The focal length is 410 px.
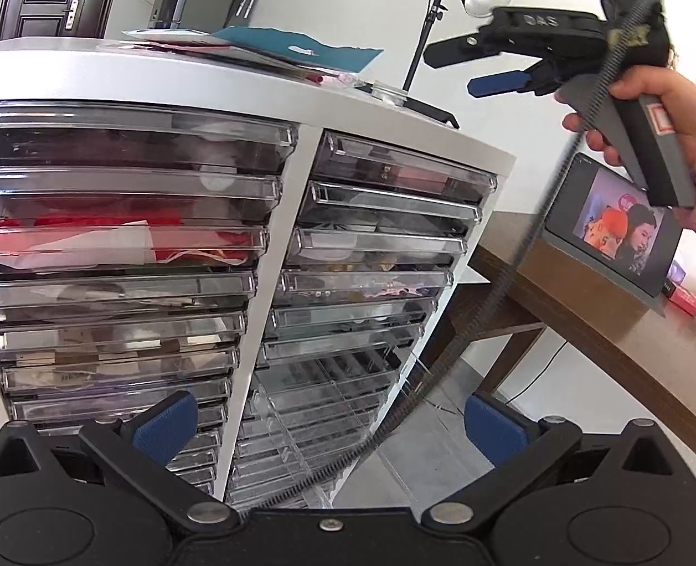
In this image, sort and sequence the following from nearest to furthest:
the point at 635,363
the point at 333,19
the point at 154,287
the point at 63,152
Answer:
the point at 63,152 < the point at 154,287 < the point at 635,363 < the point at 333,19

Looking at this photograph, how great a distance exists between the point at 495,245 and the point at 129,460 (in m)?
0.544

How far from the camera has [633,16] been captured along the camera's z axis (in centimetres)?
18.0

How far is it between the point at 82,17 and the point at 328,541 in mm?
4338

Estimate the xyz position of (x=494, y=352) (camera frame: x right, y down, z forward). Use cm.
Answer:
(50.8, 23.7, 135.2)

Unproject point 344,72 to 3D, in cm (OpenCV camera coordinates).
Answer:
(-0.2, -17.2, 30.8)

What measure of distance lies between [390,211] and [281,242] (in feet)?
0.357

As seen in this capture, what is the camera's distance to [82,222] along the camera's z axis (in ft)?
0.791

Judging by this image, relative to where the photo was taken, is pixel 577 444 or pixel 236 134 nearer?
pixel 577 444

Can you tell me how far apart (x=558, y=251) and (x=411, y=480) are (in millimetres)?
742

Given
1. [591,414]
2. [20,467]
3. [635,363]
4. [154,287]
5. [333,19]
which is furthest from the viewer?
[333,19]

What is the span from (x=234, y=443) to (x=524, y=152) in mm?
1215

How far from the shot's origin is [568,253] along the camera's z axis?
26.78 inches

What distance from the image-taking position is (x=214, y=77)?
22.9 centimetres

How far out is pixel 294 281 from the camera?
37.3cm

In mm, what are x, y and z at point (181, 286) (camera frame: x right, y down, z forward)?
(-133, 2, 313)

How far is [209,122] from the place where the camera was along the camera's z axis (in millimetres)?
247

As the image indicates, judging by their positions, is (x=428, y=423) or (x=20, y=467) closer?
(x=20, y=467)

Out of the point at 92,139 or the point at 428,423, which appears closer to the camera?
the point at 92,139

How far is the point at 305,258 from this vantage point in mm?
375

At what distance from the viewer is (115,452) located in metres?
0.073

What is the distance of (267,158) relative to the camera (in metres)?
0.291

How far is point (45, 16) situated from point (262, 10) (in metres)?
2.272
